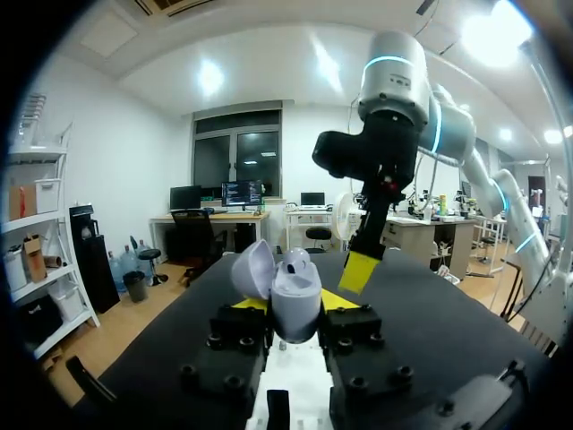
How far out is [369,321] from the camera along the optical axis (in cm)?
6.9

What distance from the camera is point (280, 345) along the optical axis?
225 millimetres

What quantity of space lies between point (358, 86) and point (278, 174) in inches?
72.38

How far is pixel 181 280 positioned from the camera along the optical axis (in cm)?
179.4

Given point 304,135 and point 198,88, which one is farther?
point 304,135

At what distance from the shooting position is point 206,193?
9.876 ft

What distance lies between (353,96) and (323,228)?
6.880 ft

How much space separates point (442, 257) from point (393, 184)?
1.941m

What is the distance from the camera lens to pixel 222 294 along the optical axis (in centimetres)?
38.5

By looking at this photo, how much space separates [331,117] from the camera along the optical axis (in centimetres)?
264.1

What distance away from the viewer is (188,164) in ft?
9.543

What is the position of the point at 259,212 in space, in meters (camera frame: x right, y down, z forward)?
(-0.442, -0.079, 2.301)

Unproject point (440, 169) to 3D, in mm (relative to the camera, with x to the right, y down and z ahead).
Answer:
(2375, -804, 2313)

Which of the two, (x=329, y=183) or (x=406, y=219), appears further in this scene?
(x=329, y=183)

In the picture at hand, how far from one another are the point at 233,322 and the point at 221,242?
192.2 centimetres

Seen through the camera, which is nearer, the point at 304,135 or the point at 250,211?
the point at 250,211

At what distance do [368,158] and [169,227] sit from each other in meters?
2.967

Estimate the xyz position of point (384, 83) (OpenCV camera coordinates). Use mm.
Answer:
(101, -153, 155)

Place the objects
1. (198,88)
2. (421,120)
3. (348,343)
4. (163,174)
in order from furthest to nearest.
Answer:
(163,174) > (198,88) > (421,120) > (348,343)

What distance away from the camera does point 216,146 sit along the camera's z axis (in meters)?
2.903

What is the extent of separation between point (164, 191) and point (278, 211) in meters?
1.824

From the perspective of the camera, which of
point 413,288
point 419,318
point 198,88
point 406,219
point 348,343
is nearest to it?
point 348,343

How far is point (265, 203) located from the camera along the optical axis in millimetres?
2698
